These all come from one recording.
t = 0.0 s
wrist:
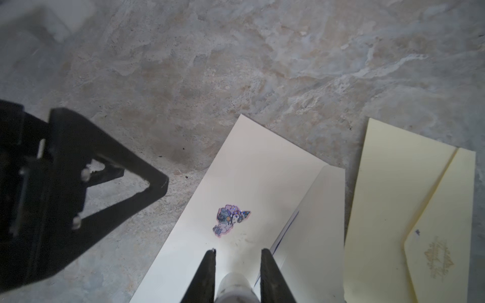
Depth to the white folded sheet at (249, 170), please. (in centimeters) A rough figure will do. About 19 centimeters from the camera.
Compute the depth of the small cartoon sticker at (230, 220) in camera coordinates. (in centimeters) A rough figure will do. Approximately 18 centimeters.
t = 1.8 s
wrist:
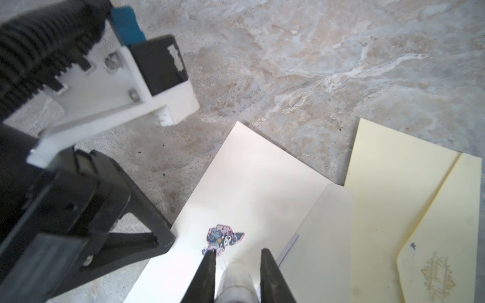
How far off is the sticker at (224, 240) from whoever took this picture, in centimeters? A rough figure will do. I'd say 16 centimeters.
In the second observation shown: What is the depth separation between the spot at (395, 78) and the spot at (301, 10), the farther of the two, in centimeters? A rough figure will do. I'd say 4 centimeters.
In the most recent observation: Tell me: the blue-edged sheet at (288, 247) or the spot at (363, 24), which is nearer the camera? The blue-edged sheet at (288, 247) is nearer.
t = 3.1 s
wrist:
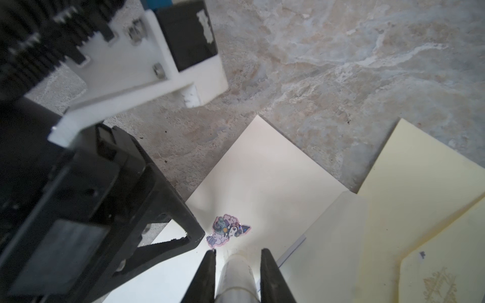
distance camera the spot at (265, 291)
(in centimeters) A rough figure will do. It's 7 centimeters away.
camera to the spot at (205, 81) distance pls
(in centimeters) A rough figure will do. Maybe 10 centimeters.
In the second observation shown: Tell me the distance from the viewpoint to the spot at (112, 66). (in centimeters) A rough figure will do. Roughly 9 centimeters from the viewpoint.
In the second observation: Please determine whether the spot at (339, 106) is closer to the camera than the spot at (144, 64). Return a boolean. False
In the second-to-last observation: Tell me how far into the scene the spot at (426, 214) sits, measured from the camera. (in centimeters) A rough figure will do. 15 centimeters or so.
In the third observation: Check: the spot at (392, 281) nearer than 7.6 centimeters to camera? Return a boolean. False
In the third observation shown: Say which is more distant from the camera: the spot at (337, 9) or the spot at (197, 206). The spot at (337, 9) is the farther one.
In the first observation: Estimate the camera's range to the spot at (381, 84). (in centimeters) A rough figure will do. Somewhere near 20 centimeters.
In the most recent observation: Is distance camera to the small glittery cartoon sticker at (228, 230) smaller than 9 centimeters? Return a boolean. False
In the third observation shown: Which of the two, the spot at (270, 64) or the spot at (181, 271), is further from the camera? The spot at (270, 64).
